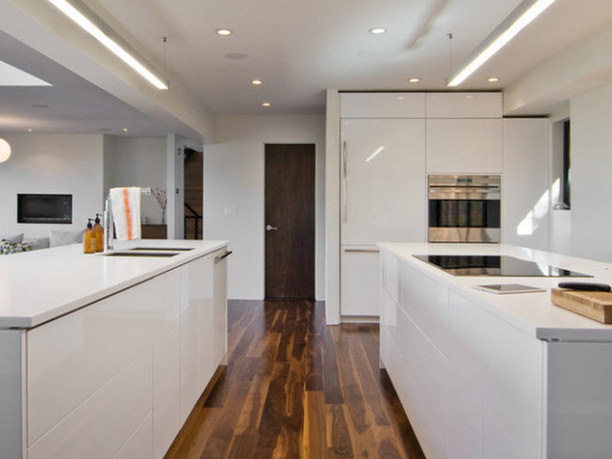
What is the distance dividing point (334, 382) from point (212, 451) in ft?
4.10

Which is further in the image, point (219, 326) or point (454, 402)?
point (219, 326)

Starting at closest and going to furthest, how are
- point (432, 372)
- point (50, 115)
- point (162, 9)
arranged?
point (432, 372), point (162, 9), point (50, 115)

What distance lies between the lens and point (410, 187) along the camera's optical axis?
17.3 ft

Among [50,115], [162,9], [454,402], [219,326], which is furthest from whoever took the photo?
[50,115]

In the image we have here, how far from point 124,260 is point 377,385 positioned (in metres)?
1.93

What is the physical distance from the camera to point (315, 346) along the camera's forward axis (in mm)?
4502

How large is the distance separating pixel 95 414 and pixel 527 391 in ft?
3.95

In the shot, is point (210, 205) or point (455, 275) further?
point (210, 205)

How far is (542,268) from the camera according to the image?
234cm

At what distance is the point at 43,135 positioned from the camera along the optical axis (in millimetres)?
8292

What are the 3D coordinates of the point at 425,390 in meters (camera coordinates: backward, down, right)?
(-2.36, 0.71, 0.52)

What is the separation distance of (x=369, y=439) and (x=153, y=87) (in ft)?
10.3

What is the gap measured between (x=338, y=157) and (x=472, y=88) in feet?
4.93

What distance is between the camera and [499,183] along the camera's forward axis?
5.30 metres

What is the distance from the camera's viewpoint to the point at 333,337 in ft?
15.9

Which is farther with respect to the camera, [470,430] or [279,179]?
[279,179]

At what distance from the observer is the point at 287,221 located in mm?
6698

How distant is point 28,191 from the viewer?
329 inches

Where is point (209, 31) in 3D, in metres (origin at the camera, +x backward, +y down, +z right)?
(-3.39, -1.34, -0.65)

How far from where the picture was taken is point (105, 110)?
607 centimetres

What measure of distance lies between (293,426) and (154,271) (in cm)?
126

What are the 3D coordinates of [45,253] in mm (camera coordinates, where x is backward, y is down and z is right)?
(-2918, 136, -1513)
